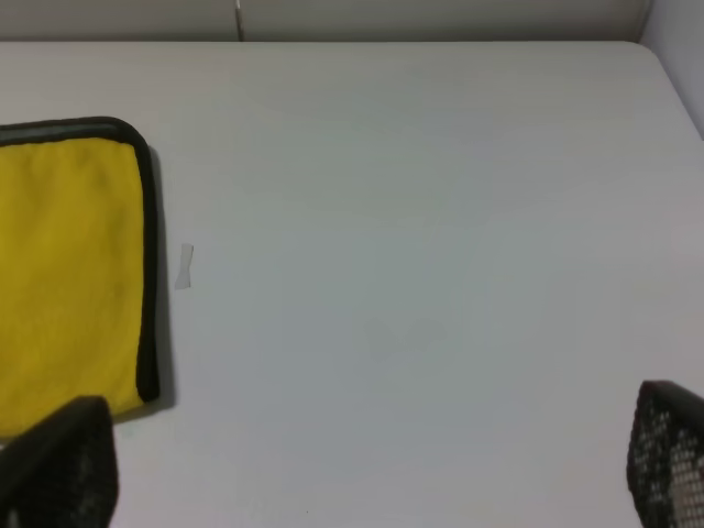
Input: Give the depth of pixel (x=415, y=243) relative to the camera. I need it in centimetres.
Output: 52.1
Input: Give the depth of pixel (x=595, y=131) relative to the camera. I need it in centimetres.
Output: 62.3
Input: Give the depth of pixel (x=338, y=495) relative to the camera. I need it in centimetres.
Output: 38.9
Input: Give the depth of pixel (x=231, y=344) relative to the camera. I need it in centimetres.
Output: 45.2
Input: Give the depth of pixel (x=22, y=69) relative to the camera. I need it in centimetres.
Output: 64.6
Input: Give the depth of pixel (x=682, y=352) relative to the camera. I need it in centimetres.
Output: 46.5
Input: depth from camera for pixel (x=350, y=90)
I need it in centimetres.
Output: 64.9
